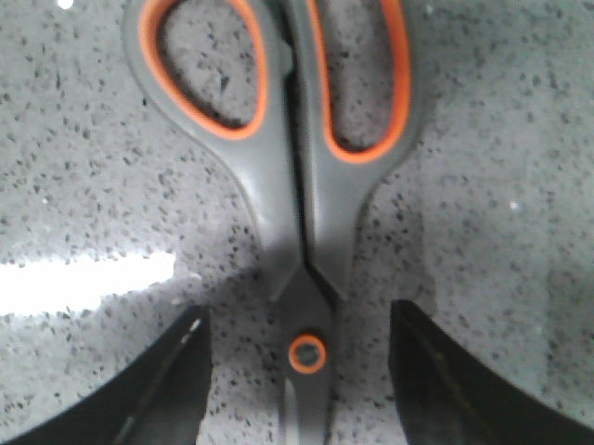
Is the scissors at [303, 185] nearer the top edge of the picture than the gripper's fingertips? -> Yes.
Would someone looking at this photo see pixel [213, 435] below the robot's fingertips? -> Yes.
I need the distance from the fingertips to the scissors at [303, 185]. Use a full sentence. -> The scissors at [303, 185] lie roughly 40 mm from the fingertips.
